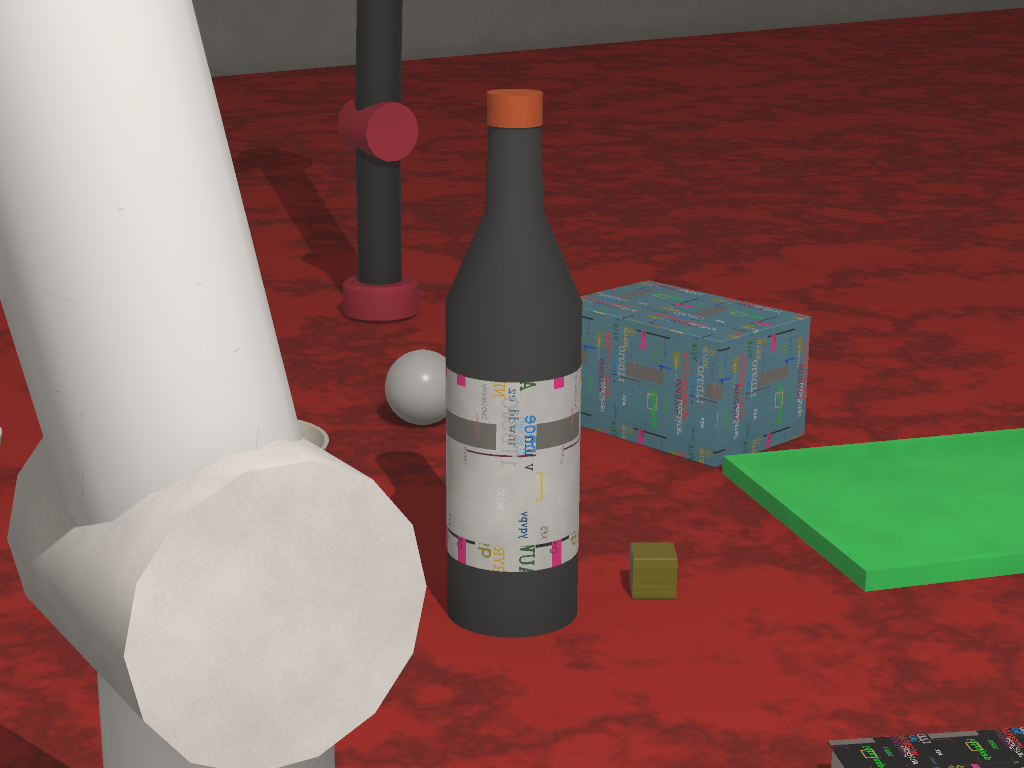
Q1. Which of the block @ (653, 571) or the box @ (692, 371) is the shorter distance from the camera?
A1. the block

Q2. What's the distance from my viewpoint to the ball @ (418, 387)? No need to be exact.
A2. Approximately 1.3 m.

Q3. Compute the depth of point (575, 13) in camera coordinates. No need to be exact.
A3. It's roughly 4.1 m from the lens.

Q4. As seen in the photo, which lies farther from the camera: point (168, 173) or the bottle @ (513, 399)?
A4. Looks like the bottle @ (513, 399).

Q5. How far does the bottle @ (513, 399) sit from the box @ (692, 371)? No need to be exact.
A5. Roughly 0.3 m.

